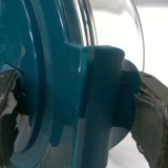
Measured from the camera, the surface at (55, 97) is 8 centimeters away.
The depth at the surface at (121, 111) is 9 centimeters.
The estimated distance from the surface at (156, 49) to the surface at (157, 165) is 17 centimeters.
